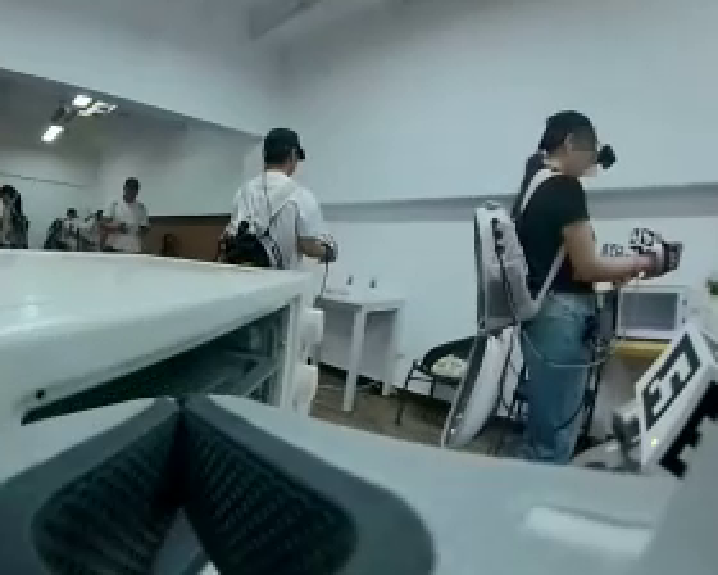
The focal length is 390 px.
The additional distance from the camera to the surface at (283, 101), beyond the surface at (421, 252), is 0.5m.
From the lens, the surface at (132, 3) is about 2.2m away.
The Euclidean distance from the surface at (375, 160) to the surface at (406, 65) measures 0.8m.
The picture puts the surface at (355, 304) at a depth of 2.7m.
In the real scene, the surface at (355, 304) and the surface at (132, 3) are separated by 2.9m, point to point.
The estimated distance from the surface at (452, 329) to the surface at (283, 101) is 2.6m.
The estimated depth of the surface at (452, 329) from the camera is 3.0m.
